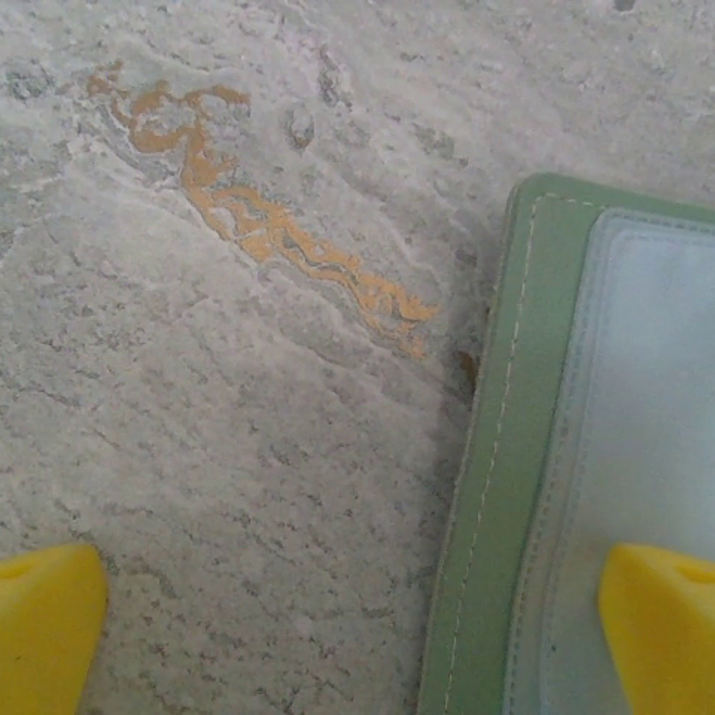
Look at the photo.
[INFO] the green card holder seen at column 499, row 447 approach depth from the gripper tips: 0.8 centimetres
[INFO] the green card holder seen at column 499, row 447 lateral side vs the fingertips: Right
